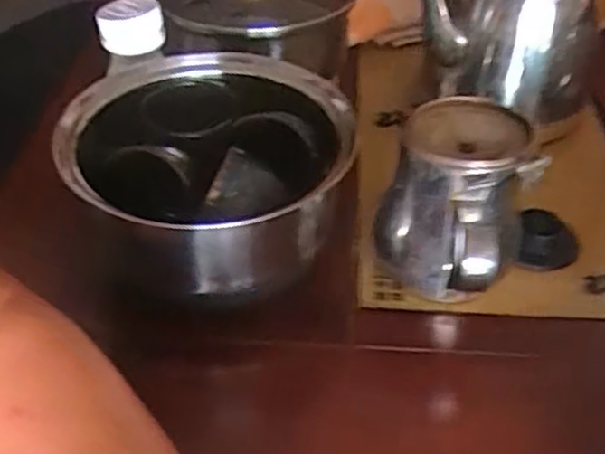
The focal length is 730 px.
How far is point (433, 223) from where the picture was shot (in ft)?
1.327

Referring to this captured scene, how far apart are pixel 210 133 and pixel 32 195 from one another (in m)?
0.594

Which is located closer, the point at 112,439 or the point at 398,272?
the point at 112,439

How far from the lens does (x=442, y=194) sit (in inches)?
15.39

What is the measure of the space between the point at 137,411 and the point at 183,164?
136 millimetres

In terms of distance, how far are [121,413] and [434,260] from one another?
0.628ft

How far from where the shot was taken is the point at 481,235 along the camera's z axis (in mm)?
377

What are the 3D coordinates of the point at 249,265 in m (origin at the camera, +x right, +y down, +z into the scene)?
(-0.029, 0.021, 0.393)

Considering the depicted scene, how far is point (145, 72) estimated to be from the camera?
0.456 m

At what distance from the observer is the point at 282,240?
1.322 feet

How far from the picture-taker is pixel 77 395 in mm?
316

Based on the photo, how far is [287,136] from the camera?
0.404 meters

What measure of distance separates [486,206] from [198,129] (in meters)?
0.170

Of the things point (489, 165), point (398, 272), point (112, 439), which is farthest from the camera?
point (398, 272)

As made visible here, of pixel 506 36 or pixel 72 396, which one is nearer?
pixel 72 396

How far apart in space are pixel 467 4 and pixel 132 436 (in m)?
0.430

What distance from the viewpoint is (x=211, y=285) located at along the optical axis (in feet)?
1.282

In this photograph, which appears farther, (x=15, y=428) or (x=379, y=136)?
(x=379, y=136)

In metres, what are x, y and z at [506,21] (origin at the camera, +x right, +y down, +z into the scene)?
(0.145, -0.146, 0.516)

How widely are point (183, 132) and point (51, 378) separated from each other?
6.43 inches

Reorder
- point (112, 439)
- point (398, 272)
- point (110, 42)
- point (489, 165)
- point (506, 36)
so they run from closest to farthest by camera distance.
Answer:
1. point (112, 439)
2. point (489, 165)
3. point (398, 272)
4. point (110, 42)
5. point (506, 36)

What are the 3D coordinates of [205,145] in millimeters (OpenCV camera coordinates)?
(-54, -46, 406)

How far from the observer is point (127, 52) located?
1.583 feet
